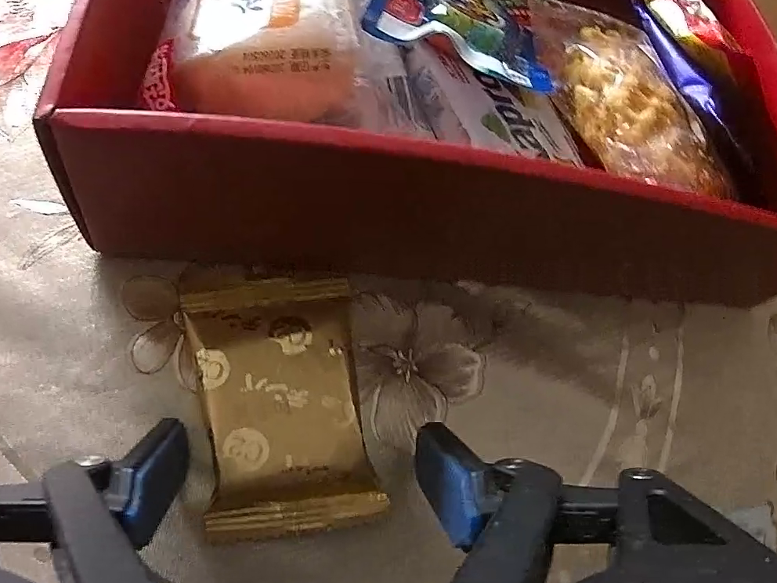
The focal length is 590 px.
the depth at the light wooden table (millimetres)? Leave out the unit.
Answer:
light wooden table not visible
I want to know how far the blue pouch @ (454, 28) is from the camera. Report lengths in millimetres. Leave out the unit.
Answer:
173
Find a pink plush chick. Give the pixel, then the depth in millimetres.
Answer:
can't see any pink plush chick
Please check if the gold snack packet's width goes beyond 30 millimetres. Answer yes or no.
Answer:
yes
